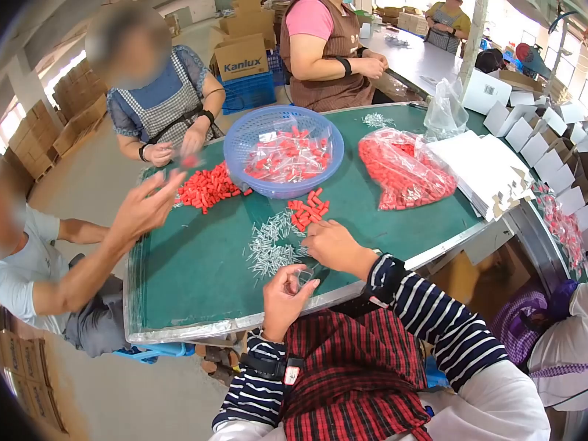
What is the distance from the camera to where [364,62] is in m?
0.666

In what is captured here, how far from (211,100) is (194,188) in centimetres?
39.9

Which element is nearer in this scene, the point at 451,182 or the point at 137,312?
the point at 137,312

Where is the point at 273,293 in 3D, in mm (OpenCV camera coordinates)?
(-34, 117, 353)

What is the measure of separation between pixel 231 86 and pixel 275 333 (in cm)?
194.5

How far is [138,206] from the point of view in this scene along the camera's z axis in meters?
0.290

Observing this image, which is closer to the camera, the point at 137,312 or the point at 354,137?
the point at 137,312

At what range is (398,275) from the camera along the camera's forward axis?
315 millimetres

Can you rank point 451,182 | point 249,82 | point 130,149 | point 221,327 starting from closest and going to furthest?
point 221,327 → point 451,182 → point 130,149 → point 249,82

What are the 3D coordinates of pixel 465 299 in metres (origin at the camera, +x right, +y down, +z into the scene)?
(1.002, 0.484, 0.987)

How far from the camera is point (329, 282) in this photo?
1.400 feet

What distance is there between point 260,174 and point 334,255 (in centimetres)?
27.5

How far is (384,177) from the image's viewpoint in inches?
20.18

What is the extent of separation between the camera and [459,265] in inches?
42.09

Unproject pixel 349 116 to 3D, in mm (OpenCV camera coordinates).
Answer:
(194, -368, 721)

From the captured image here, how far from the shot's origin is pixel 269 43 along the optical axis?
1.808 meters

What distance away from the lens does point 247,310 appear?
1.344 ft

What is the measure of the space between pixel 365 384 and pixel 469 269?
1.215 metres

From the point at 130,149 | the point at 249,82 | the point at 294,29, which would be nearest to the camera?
the point at 294,29

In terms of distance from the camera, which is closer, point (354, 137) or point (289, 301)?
point (289, 301)

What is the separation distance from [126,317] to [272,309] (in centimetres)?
38.8

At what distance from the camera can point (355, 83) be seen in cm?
81.1

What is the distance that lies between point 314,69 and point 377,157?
1.295ft
